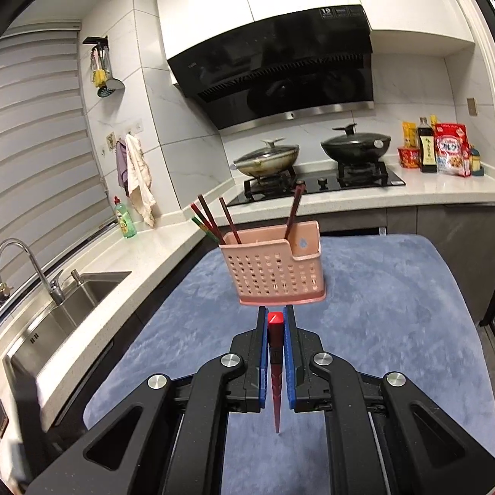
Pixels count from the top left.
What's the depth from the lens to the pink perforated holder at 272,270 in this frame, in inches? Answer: 17.3 inches
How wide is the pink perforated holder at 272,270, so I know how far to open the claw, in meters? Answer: 0.179 meters
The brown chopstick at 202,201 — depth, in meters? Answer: 0.395 meters
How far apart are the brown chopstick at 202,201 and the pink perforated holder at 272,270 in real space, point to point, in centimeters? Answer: 17.9 centimeters
